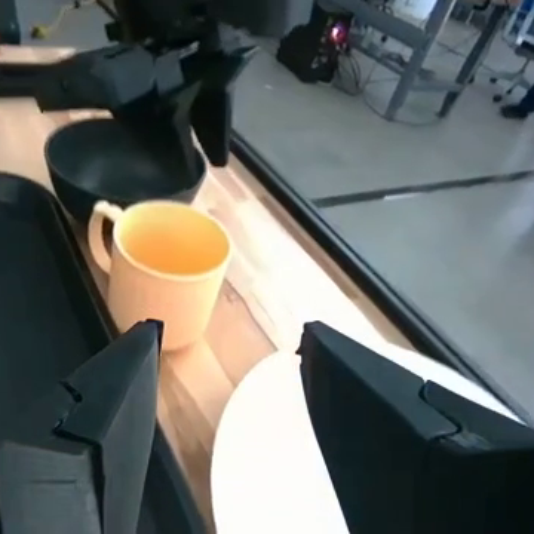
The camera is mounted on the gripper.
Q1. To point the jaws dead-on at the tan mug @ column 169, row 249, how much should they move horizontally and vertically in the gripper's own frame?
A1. Left 3.3 cm; down 6.6 cm

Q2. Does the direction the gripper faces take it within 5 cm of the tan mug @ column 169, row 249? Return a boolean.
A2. False

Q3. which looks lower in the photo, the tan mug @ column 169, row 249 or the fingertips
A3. The fingertips

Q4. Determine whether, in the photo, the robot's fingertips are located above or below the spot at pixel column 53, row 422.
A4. Above

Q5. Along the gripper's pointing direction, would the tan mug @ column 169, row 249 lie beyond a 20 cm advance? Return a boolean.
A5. True

